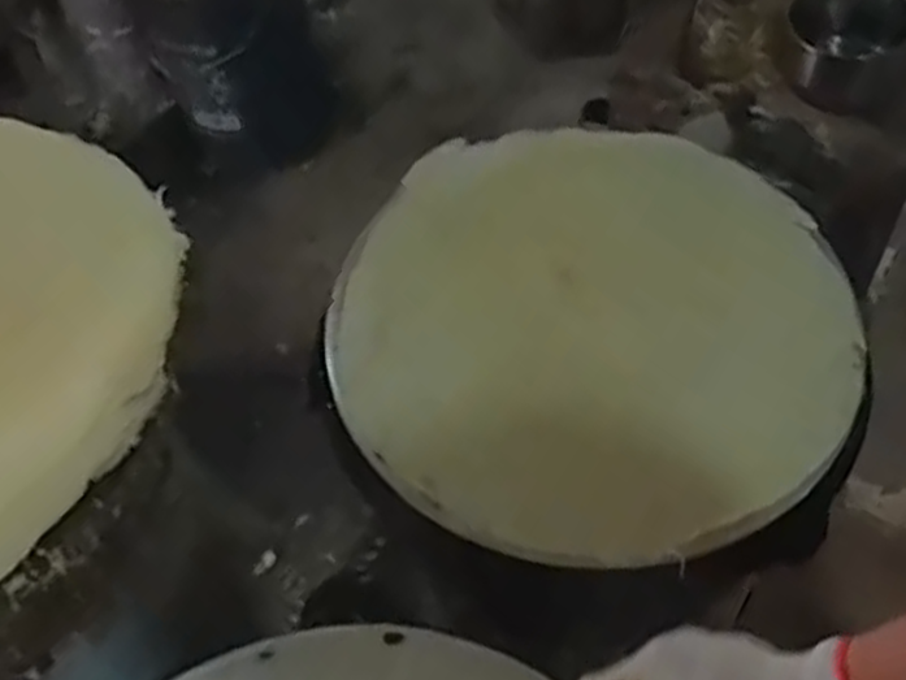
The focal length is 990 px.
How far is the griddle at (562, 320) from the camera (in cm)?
72.2
